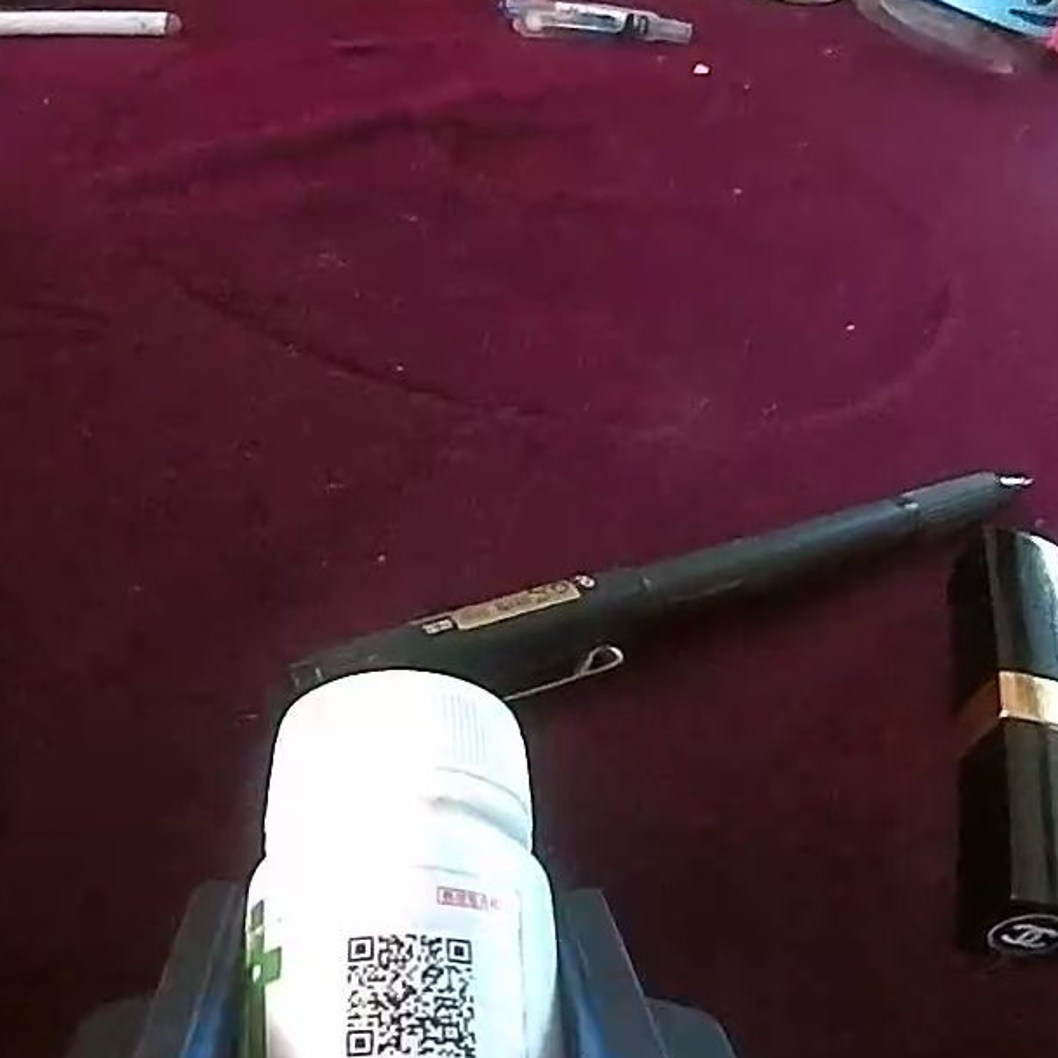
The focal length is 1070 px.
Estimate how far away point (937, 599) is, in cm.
17.5
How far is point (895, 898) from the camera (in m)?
0.138
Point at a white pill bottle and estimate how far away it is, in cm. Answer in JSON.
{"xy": [404, 1034], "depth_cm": 9.1}
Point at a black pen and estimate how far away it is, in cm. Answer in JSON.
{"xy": [549, 634], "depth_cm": 15.0}
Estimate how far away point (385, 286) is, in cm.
21.6
